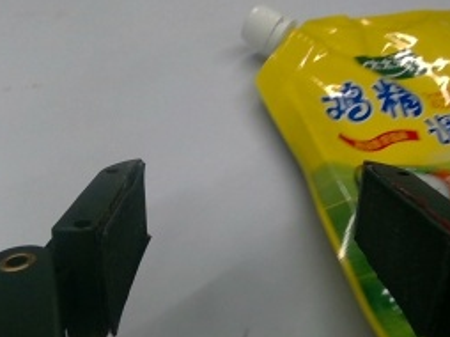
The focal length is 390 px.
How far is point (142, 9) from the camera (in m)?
0.24
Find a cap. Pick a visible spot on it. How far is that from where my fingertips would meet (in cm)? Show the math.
Where the fingertips would meet: at (247, 192), depth ≈ 11.4 cm
Cap: at (268, 27), depth ≈ 18.5 cm
Ahead = object depth - fingertip depth = 18.5 - 11.4 = 7.1 cm
Right of the fingertips ≈ 1.6 cm
Down from the fingertips ≈ -7.5 cm
Distance = √(ahead² + right² + down²) = √(7.1² + 1.6² + (-7.5)²) = 10.5 cm
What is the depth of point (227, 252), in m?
0.13
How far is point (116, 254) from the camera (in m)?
0.08
